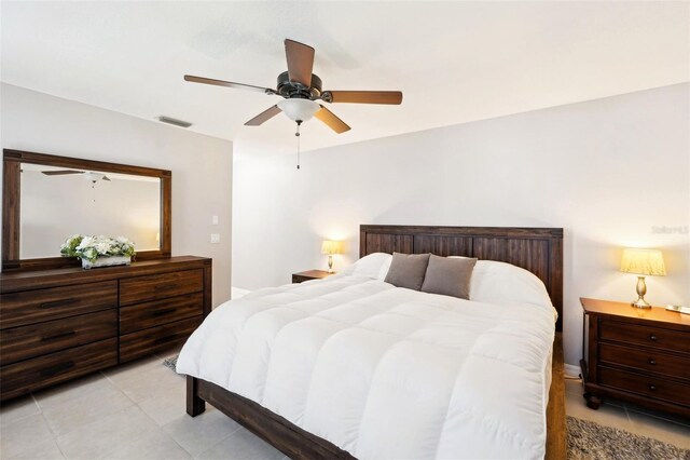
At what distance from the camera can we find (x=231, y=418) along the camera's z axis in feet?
6.36

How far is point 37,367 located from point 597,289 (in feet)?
15.1

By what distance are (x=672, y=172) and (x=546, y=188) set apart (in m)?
0.85

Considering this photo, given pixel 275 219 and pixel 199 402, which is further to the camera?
pixel 275 219

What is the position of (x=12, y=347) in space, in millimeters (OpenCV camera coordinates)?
(-2374, 835, 2205)

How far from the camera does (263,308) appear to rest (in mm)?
2002

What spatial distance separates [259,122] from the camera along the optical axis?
2447mm

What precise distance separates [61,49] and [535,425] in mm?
3320

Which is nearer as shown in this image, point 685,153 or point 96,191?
point 685,153

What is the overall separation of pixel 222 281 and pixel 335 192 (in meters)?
1.99

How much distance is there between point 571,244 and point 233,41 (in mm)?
3215

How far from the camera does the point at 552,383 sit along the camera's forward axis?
6.19ft

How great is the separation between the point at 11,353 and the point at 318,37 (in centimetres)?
303

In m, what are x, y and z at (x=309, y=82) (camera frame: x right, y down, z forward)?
(-0.21, -0.87, 1.84)

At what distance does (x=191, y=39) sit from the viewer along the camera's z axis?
193cm

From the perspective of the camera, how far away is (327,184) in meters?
4.56

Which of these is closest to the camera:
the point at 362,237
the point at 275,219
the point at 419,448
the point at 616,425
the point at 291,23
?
the point at 419,448

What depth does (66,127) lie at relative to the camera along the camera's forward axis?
2857 millimetres

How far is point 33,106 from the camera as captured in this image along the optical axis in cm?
268

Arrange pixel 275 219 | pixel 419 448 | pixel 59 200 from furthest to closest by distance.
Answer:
pixel 275 219 > pixel 59 200 > pixel 419 448

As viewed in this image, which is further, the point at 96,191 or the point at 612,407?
the point at 96,191

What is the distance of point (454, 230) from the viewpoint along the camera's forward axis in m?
3.41

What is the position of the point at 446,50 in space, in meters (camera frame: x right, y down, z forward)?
(0.66, -1.16, 2.00)
